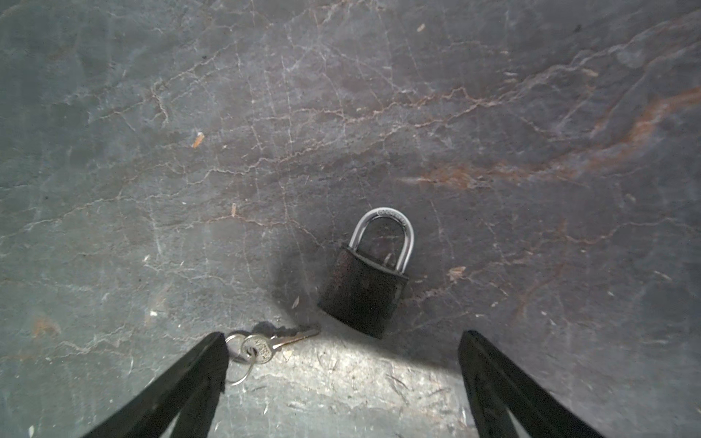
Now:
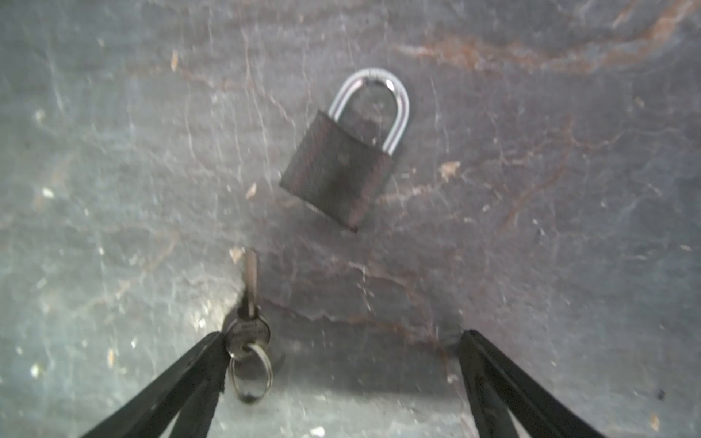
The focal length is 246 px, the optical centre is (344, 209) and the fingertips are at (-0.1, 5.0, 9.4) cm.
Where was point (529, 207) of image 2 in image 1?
[536, 301]
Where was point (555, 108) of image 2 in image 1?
[547, 212]
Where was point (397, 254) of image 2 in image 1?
[419, 348]
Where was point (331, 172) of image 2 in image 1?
[356, 295]
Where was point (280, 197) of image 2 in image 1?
[318, 306]
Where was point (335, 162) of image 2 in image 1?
[358, 287]
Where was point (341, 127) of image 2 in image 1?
[360, 257]
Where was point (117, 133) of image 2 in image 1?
[197, 266]
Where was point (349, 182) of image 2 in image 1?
[371, 302]
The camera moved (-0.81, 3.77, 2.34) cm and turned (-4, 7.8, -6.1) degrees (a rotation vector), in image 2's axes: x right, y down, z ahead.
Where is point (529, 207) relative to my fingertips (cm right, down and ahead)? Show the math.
In image 1: (536, 301)
Lens distortion: small
Corrected for the turn = (536, 301) rotated by (4, -7.8, 6.1) degrees = (475, 291)
Shift in y = 291 - 207 = 84 px
Pixels from centre = 291 - 209 = 82 px
Depth = (focal length * move down - pixels from centre * move ahead) / shift = (246 * 3.77 - 82 * 2.34) / 84 = (927.42 - 191.88) / 84 = 735.54 / 84 = 8.8 cm
Right of the camera = (x - centre x) * depth / focal length = (529 - 344) * 8.8 / 246 = 6.6 cm
Down from the camera = (y - centre y) * depth / focal length = (207 - 209) * 8.8 / 246 = -0.1 cm
From the fingertips = (right, down, depth) - fingertips = (6.6, -0.1, 8.8) - (-0.1, 5.0, 9.4) = (6.7, -5.1, -0.6) cm
Between the fingers? no
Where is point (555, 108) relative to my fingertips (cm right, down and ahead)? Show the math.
In image 1: (547, 212)
Lens distortion: small
Corrected for the turn = (547, 212) rotated by (4, -7.8, 6.1) degrees = (496, 213)
Shift in y = 213 - 108 = 105 px
Pixels from centre = 213 - 209 = 4 px
Depth = (focal length * move down - pixels from centre * move ahead) / shift = (246 * 3.77 - 4 * 2.34) / 105 = (927.42 - 9.36) / 105 = 918.06 / 105 = 8.7 cm
Right of the camera ~ 7.5 cm
Down from the camera ~ -3.4 cm
From the fingertips = (right, down, depth) - fingertips = (7.5, -3.4, 8.7) - (-0.1, 5.0, 9.4) = (7.6, -8.4, -0.7) cm
Between the fingers? no
